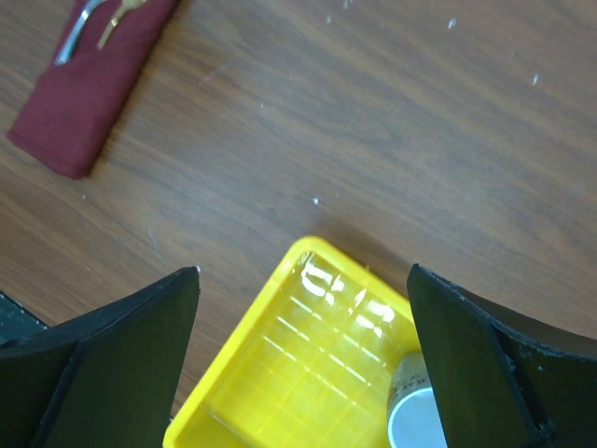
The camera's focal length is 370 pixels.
Query: What is the forward (approach-axis) distance from the jaw tips to the silver fork at pixel (x=65, y=53) in metres? No need to be exact.
Result: Around 0.28 m
Query: the depth at the dark red soft cloth napkin at pixel (x=62, y=125) in metres? No need to be exact.
Result: Around 0.36 m
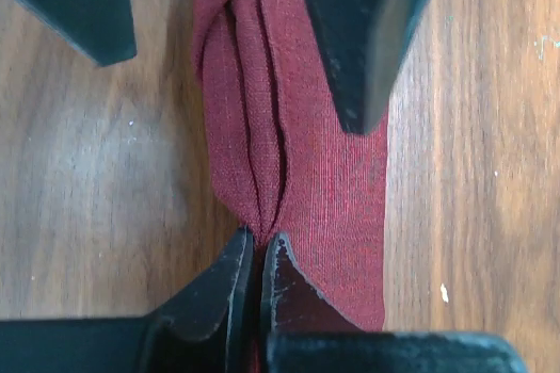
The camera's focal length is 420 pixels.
Query: the depth at the dark red soft cloth napkin at pixel (x=303, y=179) in metres? No need to be exact.
Result: Around 0.15 m
